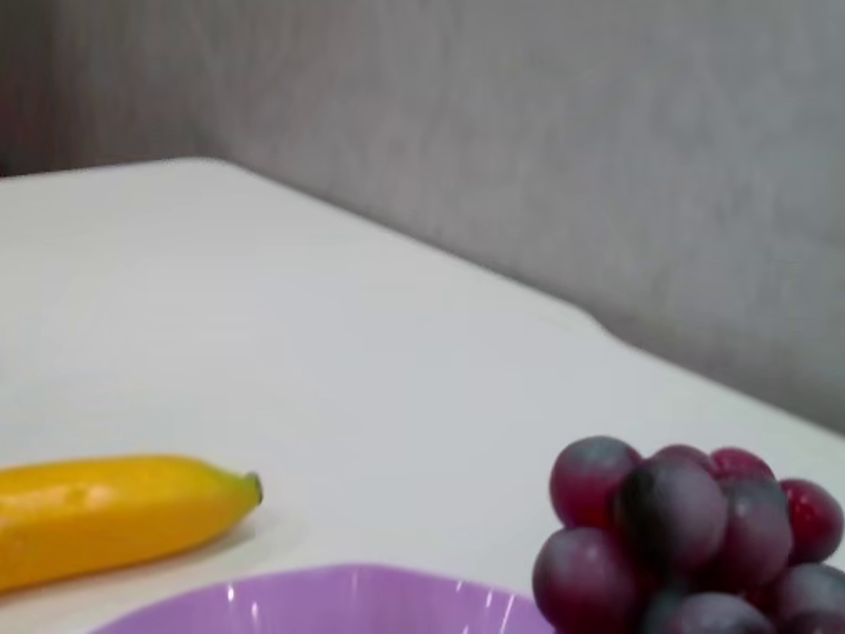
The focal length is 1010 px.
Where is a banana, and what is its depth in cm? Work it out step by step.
Pixel: (22, 526)
Edges: (76, 460), (103, 569)
Span in the image = √((103 − 76)² + (569 − 460)²) = 112 px
Actual span ≈ 3.9 cm
Distance from the camera = focal length × actual span ÷ span in the image = 1010 × 3.9 ÷ 112 = 35.2 cm
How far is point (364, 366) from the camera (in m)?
0.570
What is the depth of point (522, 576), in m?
0.406
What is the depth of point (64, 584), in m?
0.357
